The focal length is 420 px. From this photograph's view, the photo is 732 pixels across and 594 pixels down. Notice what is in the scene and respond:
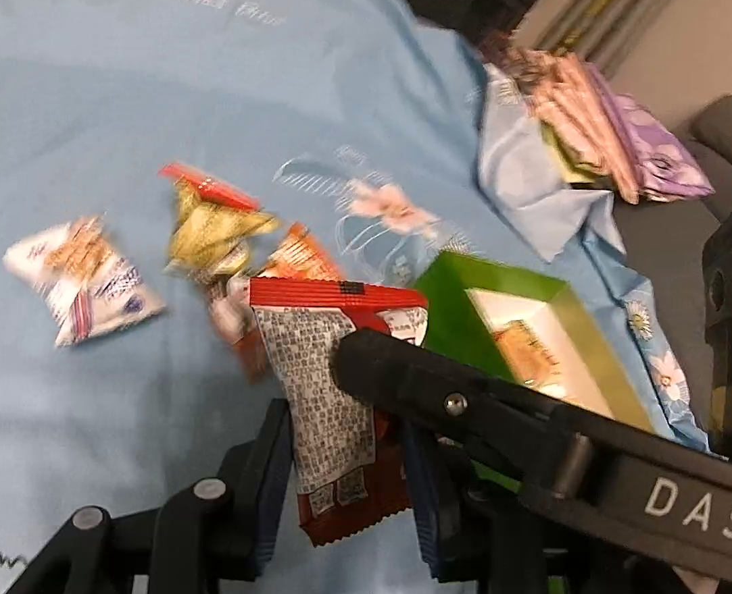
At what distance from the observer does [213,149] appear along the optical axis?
1.229 feet

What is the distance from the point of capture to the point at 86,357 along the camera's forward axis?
0.620 ft

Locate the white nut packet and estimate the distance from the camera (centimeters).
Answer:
[82, 285], 18.2 centimeters

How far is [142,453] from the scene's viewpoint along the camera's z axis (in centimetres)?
17.5

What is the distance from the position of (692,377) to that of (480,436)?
760mm

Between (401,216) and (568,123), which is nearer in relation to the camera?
(401,216)

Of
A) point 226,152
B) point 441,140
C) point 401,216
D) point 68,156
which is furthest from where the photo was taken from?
point 441,140

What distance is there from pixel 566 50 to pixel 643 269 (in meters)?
0.855

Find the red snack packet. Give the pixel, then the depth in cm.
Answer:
[332, 407], 12.8 cm

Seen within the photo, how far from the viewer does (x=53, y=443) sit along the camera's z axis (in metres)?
0.150

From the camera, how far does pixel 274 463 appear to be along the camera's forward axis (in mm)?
90

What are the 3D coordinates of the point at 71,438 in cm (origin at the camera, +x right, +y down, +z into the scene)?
(-14.5, 6.9, 15.7)

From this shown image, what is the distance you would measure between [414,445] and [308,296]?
0.186 ft

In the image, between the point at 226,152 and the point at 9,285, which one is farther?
the point at 226,152

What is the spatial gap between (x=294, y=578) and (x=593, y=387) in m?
0.339

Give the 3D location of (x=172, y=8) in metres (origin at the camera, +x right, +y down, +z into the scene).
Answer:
(-0.240, -0.368, 0.387)

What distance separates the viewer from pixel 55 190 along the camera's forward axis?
0.242 metres

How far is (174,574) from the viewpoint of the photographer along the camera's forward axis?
51 millimetres

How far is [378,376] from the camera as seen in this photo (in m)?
0.106

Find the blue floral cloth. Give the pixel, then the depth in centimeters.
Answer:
(15, 380), 15.6 centimeters
